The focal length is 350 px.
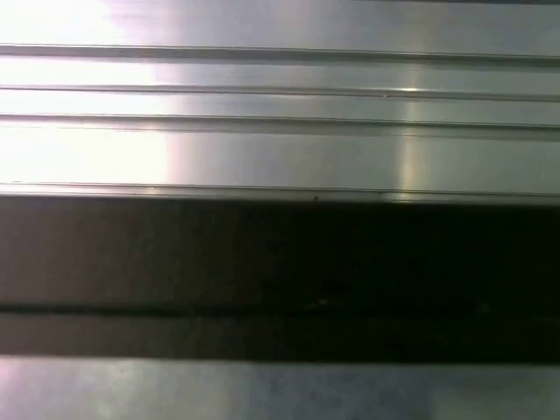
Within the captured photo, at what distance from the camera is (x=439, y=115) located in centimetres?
19.9

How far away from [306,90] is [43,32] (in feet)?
0.508

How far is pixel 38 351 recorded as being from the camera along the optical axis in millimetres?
185

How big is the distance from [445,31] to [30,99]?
24.4 centimetres

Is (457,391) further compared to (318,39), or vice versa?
(318,39)

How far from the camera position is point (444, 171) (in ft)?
0.656

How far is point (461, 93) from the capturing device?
199 mm

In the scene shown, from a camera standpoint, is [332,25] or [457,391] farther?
[332,25]

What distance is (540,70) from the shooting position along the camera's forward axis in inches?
7.86

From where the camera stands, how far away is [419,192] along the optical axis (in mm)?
199

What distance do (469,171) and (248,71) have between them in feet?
0.463

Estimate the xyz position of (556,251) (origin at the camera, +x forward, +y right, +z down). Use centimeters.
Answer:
(18.9, 15.2, 2.0)

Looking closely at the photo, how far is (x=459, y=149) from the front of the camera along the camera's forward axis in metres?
0.201

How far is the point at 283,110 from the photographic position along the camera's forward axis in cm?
20.0

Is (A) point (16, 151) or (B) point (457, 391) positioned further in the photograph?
(A) point (16, 151)

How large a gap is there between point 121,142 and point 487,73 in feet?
0.713

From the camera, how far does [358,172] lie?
20.1cm

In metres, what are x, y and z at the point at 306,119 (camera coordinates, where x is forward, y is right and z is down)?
(0.201, 0.016, -0.055)

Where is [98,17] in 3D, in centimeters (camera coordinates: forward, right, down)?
(19.9, -10.5, -11.4)

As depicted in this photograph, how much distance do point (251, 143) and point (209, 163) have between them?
27 mm

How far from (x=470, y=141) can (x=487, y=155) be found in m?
0.013
